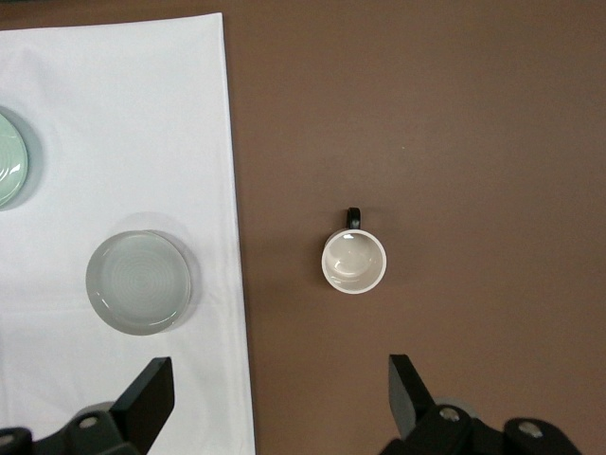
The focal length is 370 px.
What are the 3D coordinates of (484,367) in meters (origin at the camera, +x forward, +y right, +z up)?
(0.621, 0.306, -0.236)

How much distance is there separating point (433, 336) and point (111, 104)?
67.1 centimetres

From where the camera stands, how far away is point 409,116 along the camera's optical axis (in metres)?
0.593

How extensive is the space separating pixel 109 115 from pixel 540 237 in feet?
2.450

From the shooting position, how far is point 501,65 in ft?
1.898

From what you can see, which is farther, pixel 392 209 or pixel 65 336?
pixel 65 336

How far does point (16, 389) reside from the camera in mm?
667

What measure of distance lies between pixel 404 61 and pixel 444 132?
0.131m

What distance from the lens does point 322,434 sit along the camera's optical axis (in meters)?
0.646

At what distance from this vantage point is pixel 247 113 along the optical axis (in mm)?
604

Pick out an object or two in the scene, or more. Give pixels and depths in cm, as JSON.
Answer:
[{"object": "empty gray plate", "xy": [139, 282], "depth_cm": 63.2}, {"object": "white mug", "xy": [353, 262], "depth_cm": 61.4}]

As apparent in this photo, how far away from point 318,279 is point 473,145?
1.101ft

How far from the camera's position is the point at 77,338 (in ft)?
2.142

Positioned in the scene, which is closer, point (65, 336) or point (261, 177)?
point (261, 177)

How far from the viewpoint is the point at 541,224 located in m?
0.597

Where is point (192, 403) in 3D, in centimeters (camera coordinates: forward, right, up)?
(65.3, -20.2, -31.2)

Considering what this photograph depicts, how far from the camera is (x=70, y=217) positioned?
0.633m
